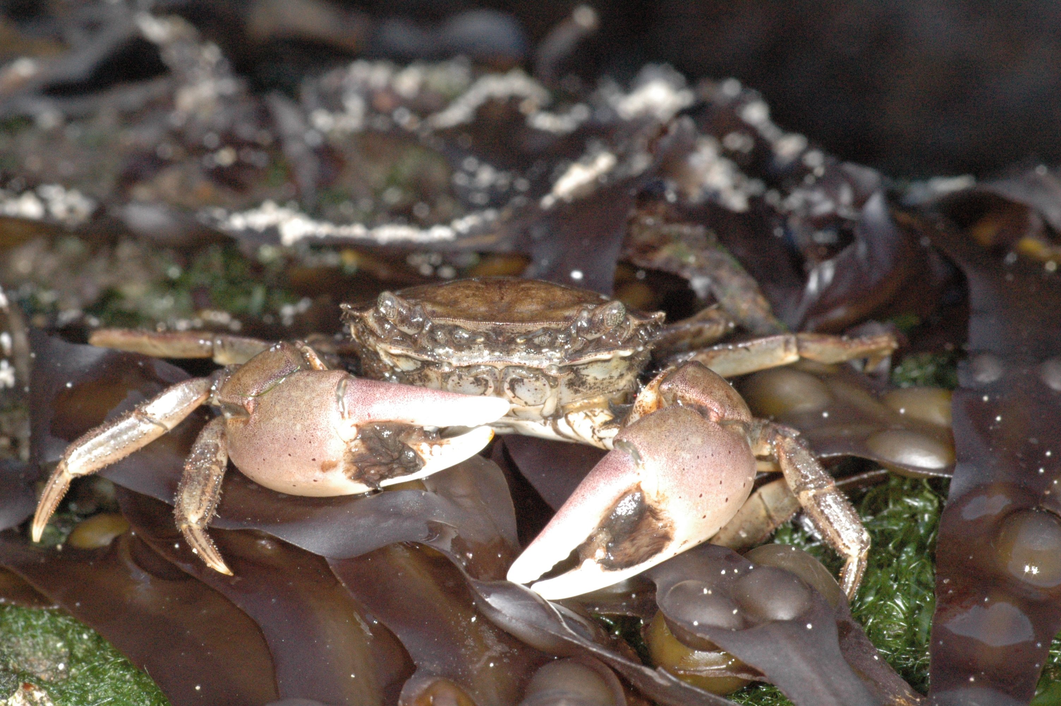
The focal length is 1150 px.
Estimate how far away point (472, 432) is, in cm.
12.2
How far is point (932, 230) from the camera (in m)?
0.16
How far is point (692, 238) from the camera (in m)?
0.16
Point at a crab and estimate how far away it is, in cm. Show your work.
Position in the image: (503, 392)
Edges: (83, 436), (808, 449)
Apparent size = sqrt((808 - 83)^2 + (449 - 436)^2) = 725 px
Physical size ≈ 7.8 cm
Distance = focal length * physical size / apparent size = 1150 * 7.8 / 725 = 12.4 cm
